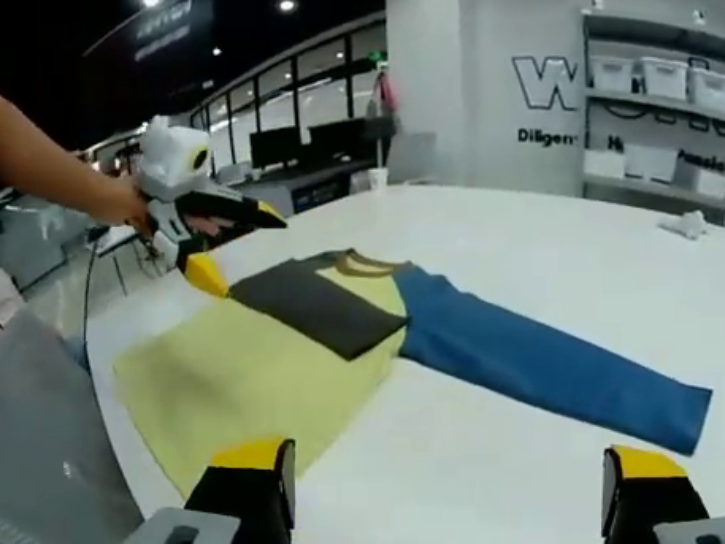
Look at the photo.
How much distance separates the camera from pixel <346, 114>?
153.0 inches
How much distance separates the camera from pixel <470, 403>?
10.0 inches
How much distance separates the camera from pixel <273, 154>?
118.9 inches
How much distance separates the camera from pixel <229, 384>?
12.9 inches
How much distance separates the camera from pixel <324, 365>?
13.2 inches
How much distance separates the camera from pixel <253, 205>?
15.7 inches
